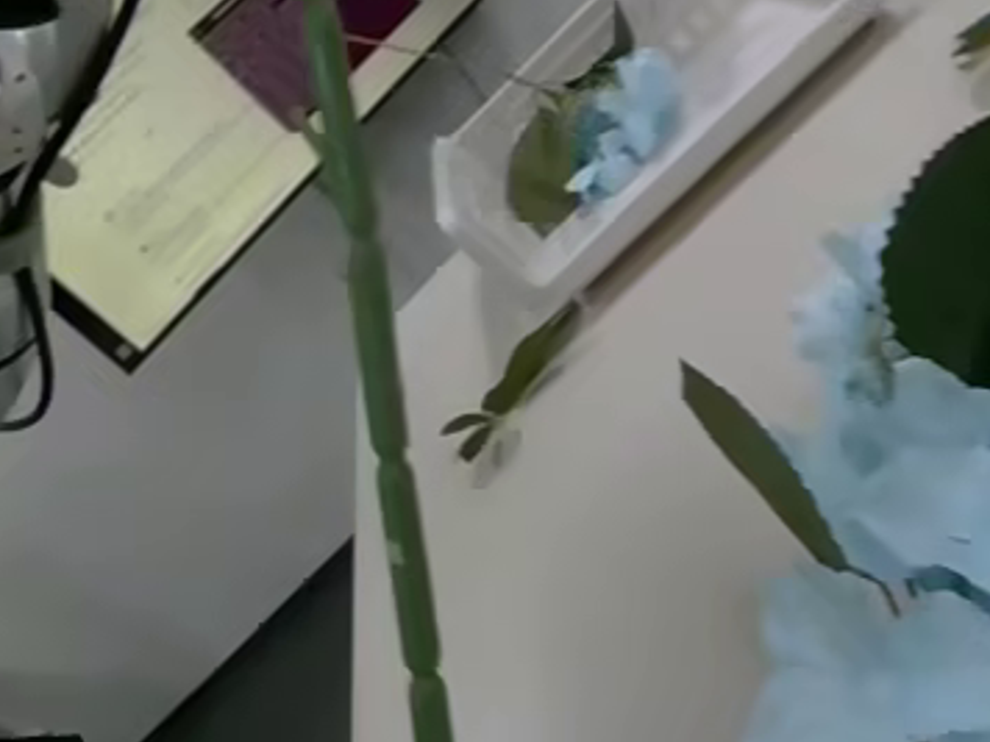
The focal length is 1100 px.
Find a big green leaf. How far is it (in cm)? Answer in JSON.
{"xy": [743, 440], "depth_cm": 27.9}
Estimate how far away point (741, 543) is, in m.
0.486
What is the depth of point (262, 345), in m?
2.580
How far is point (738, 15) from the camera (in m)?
0.988
